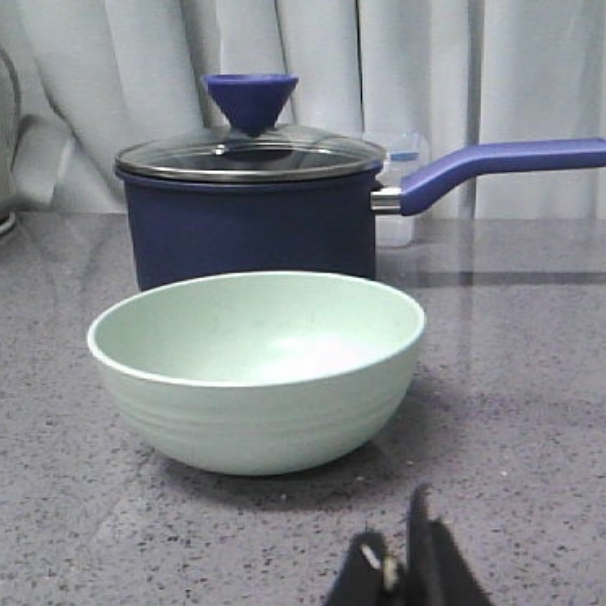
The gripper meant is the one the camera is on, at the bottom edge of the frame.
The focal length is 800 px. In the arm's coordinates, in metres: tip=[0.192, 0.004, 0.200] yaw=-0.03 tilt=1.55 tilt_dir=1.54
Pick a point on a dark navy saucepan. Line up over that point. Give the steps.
Dark navy saucepan: pixel (249, 213)
Going straight down, the gripper lands: below the image
Error right in the image ≈ -0.082 m
Error up in the image ≈ 0.353 m
Image right, in the arm's axes = (cos(yaw), sin(yaw)) = (cos(-0.03), sin(-0.03)) = (1.000, -0.030)
Image up, in the arm's axes = (-sin(yaw), cos(yaw)) = (0.030, 1.000)
Move = error right * image right + error up * image up = -0.082 * (1.000, -0.030) + 0.353 * (0.030, 1.000) = (-0.071, 0.355) m
New position = tip + move = (0.192, 0.004) + (-0.071, 0.355) = (0.121, 0.359) m
Distance to move = sqrt((-0.071)^2 + 0.355^2) = 0.362 m
Lined up before moving (within 0.02 m)? 0.362 >= 0.02, so no
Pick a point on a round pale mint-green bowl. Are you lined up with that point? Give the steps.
Round pale mint-green bowl: pixel (255, 367)
Going straight down, the gripper lands: below the image
Error right in the image ≈ -0.072 m
Error up in the image ≈ 0.264 m
Image right, in the arm's axes = (cos(yaw), sin(yaw)) = (cos(-0.03), sin(-0.03)) = (1.000, -0.030)
Image up, in the arm's axes = (-sin(yaw), cos(yaw)) = (0.030, 1.000)
Move = error right * image right + error up * image up = -0.072 * (1.000, -0.030) + 0.264 * (0.030, 1.000) = (-0.064, 0.266) m
New position = tip + move = (0.192, 0.004) + (-0.064, 0.266) = (0.128, 0.270) m
Distance to move = sqrt((-0.064)^2 + 0.266^2) = 0.274 m
Lined up (within 0.02 m)? 0.274 >= 0.02, so no
